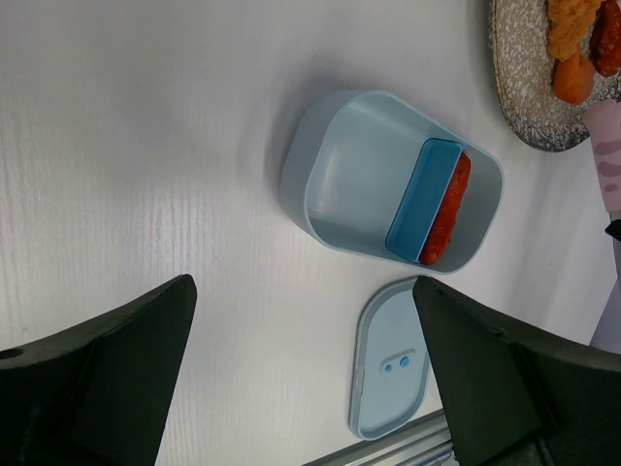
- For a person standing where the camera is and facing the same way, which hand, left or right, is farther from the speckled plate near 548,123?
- left
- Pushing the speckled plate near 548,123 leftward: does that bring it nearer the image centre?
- yes
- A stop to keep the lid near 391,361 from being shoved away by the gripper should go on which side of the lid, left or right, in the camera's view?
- right
